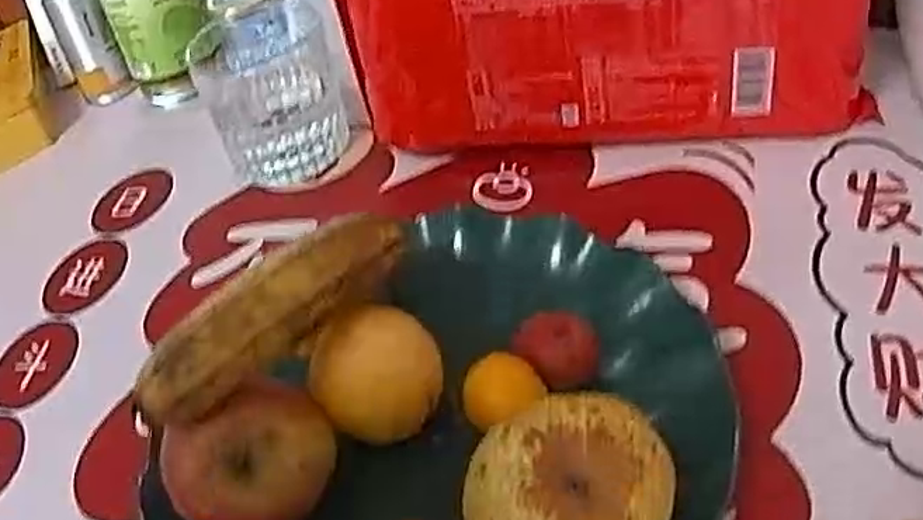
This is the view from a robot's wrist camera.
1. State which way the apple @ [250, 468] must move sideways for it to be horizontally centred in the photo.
right
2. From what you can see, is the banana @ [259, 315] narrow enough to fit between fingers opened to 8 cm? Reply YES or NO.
YES
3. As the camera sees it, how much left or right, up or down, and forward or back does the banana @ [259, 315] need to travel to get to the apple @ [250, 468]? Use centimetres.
0.5 left, then 5.5 down, then 0.7 forward
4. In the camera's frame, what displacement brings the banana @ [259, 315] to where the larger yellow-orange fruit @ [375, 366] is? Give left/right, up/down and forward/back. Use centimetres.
3.9 right, then 1.8 down, then 3.0 forward
